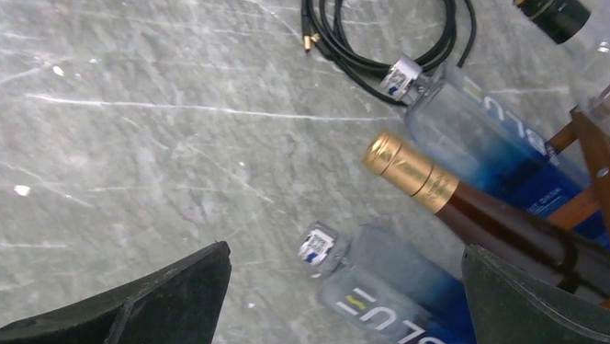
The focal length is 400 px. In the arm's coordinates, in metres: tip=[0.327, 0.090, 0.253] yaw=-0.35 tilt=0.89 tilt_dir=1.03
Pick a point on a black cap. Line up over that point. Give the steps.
Black cap: pixel (570, 12)
Where the gripper would land: (295, 222)
Gap right in the image: about 0.177 m
Gap up in the image: about 0.152 m
Image right, in the arm's axes = (cos(yaw), sin(yaw)) = (cos(-0.35), sin(-0.35)) = (0.939, -0.343)
Image up, in the arm's axes = (-sin(yaw), cos(yaw)) = (0.343, 0.939)
Move = gap right * image right + gap up * image up = 0.177 * (0.939, -0.343) + 0.152 * (0.343, 0.939) = (0.218, 0.082) m
Goal = tip + move = (0.327, 0.090) + (0.218, 0.082) = (0.545, 0.172) m
Distance to move = sqrt(0.218^2 + 0.082^2) = 0.233 m
Lined up to begin with (within 0.02 m)? 0.233 >= 0.02, so no
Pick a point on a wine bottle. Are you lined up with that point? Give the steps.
Wine bottle: pixel (542, 248)
Where the gripper would land: (295, 222)
Gap right in the image: about 0.157 m
Gap up in the image: about -0.012 m
Image right, in the arm's axes = (cos(yaw), sin(yaw)) = (cos(-0.35), sin(-0.35)) = (0.939, -0.343)
Image up, in the arm's axes = (-sin(yaw), cos(yaw)) = (0.343, 0.939)
Move = gap right * image right + gap up * image up = 0.157 * (0.939, -0.343) + (-0.012) * (0.343, 0.939) = (0.143, -0.065) m
Goal = tip + move = (0.327, 0.090) + (0.143, -0.065) = (0.470, 0.025) m
Distance to move = sqrt(0.143^2 + (-0.065)^2) = 0.157 m
Lined up (within 0.02 m)? 0.157 >= 0.02, so no
